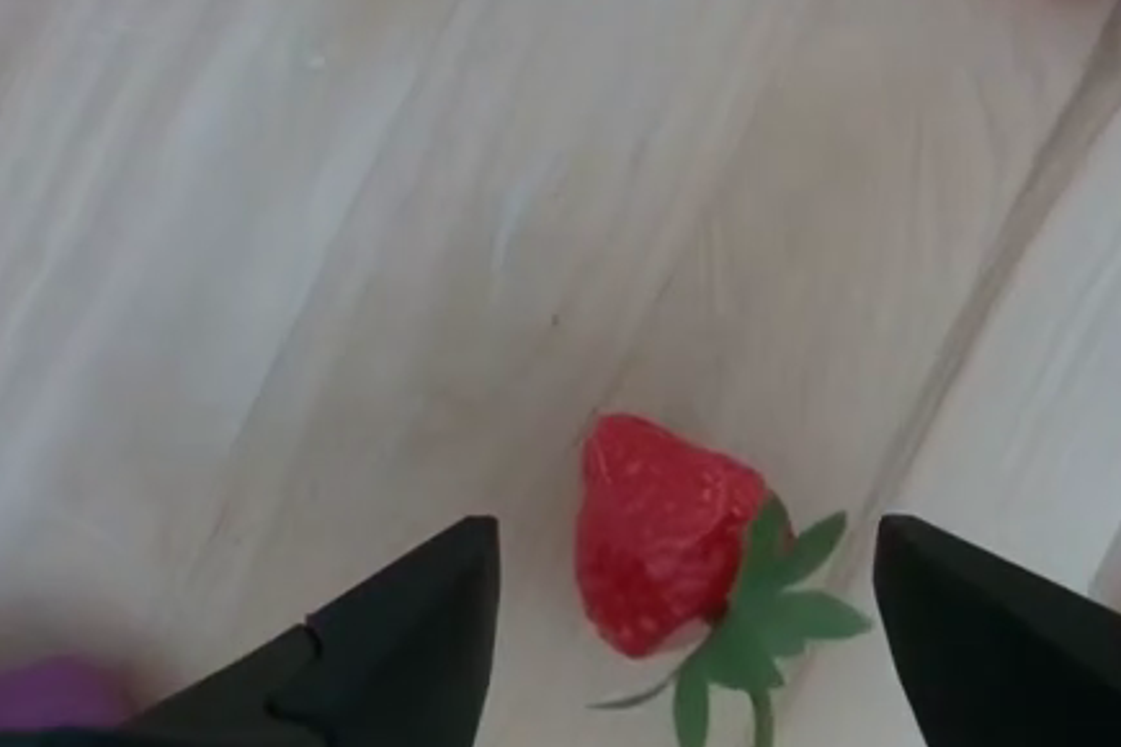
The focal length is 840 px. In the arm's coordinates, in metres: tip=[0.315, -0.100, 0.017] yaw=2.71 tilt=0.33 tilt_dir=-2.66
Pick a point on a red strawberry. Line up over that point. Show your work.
Red strawberry: at (671, 557)
Where the gripper would land: (697, 560)
Error right in the picture ~ -0.004 m
Error up in the picture ~ 0.001 m
Picture right, in the arm's axes = (cos(yaw), sin(yaw)) = (cos(2.71), sin(2.71)) = (-0.908, 0.418)
Picture up, in the arm's axes = (-sin(yaw), cos(yaw)) = (-0.418, -0.908)
Move = error right * picture right + error up * picture up = -0.004 * (-0.908, 0.418) + 0.001 * (-0.418, -0.908) = (0.003, -0.003) m
Target = tip + move = (0.315, -0.100) + (0.003, -0.003) = (0.318, -0.103) m
Length of the move = sqrt(0.003**2 + (-0.003)**2) = 0.004 m
Lined up already (within 0.02 m)? 0.004 < 0.02, so yes
